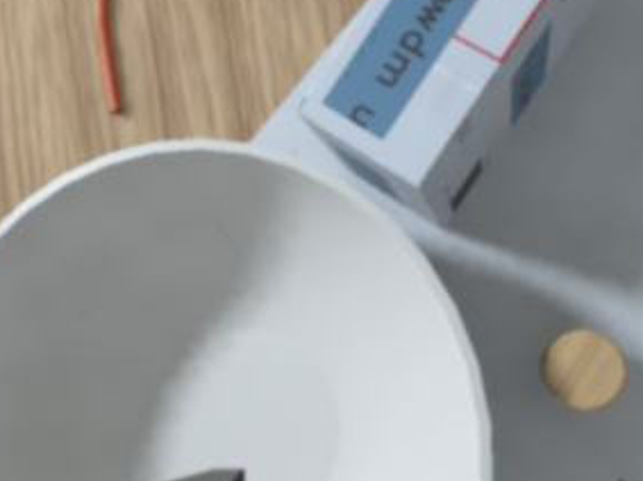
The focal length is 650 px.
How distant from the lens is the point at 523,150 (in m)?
0.223

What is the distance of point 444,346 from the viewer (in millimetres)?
184

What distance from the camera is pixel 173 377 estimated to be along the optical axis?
0.792 feet

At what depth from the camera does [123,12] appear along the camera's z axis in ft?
0.921

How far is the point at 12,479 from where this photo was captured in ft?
0.743

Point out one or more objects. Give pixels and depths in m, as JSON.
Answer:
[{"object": "cylinder", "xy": [585, 370], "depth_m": 0.173}, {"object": "bowl", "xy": [191, 348], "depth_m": 0.241}, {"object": "box", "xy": [466, 23], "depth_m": 0.174}]

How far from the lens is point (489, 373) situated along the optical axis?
21.3cm
